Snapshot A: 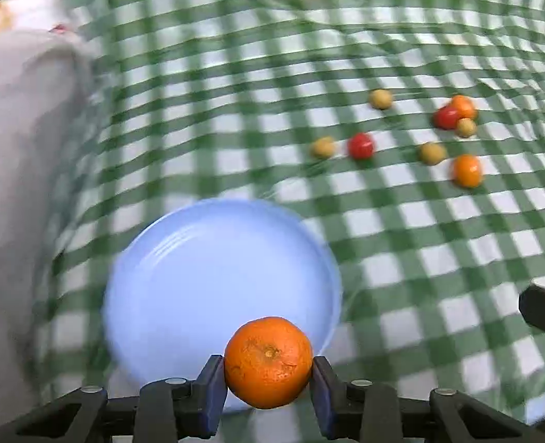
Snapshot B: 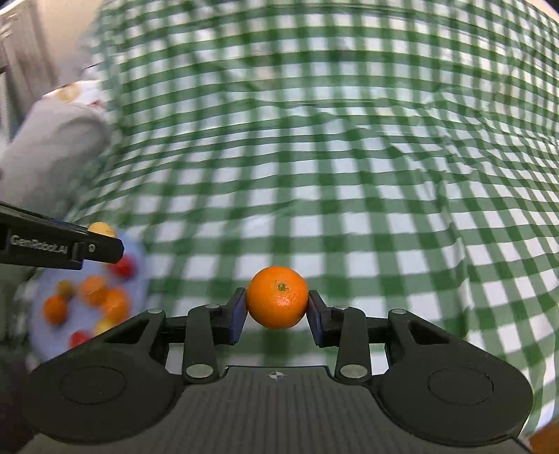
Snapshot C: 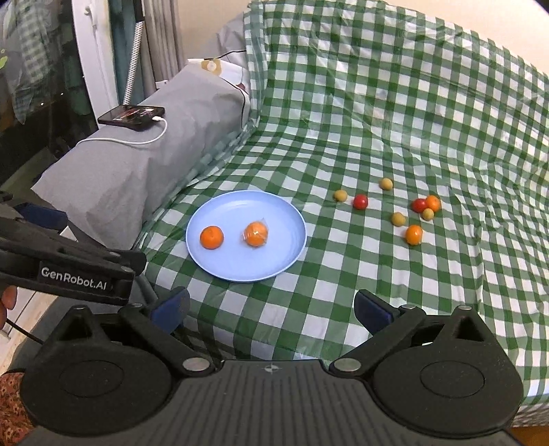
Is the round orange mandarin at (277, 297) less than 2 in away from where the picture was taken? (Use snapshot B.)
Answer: no
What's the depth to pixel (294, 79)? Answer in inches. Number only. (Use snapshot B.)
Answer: 19.2
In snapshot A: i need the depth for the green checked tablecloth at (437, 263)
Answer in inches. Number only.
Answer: 13.6
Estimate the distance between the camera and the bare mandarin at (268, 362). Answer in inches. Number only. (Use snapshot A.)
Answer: 5.2
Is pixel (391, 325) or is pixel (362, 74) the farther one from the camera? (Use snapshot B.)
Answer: pixel (362, 74)
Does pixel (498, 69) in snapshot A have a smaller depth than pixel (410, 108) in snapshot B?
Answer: no
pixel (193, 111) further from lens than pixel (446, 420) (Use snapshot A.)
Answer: yes
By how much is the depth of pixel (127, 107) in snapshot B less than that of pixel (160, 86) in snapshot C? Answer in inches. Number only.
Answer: 11.2
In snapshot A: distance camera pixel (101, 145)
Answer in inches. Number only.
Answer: 18.4
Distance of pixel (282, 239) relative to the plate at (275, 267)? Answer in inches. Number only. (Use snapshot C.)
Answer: 2.2
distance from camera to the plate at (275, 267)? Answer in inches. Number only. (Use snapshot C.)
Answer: 15.3
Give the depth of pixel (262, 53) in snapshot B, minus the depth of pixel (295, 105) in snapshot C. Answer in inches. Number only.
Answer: -8.7
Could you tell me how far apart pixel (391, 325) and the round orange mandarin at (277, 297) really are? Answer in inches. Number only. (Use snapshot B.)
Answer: 2.2
